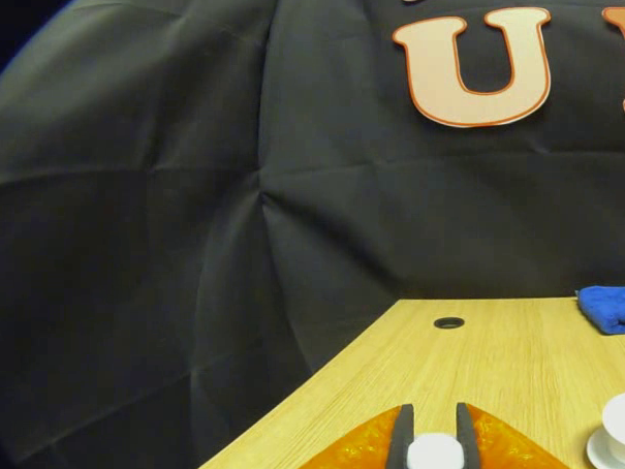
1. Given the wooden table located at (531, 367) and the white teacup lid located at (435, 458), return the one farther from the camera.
The wooden table
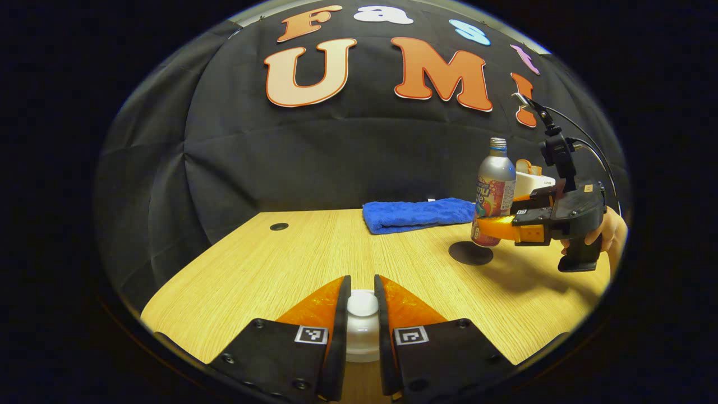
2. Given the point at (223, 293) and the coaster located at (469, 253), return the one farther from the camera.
The coaster located at (469, 253)
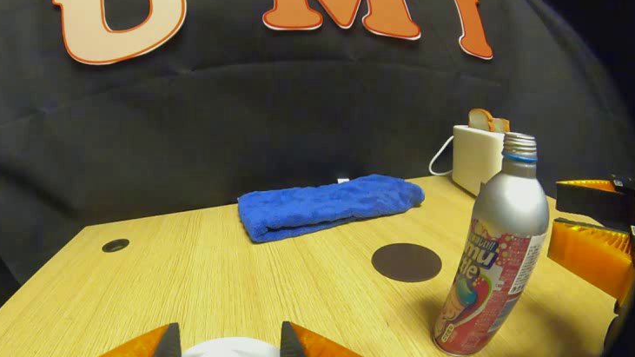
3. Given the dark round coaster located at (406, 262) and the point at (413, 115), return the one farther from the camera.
The point at (413, 115)
